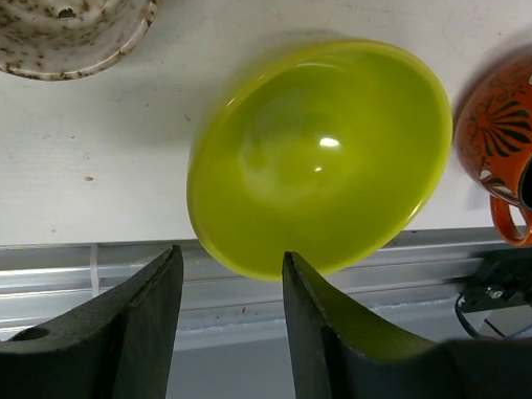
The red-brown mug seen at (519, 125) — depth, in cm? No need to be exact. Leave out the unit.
19

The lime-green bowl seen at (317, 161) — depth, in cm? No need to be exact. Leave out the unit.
21

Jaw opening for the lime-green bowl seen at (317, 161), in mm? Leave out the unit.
109

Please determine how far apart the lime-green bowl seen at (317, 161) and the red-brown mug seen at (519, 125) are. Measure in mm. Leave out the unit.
96

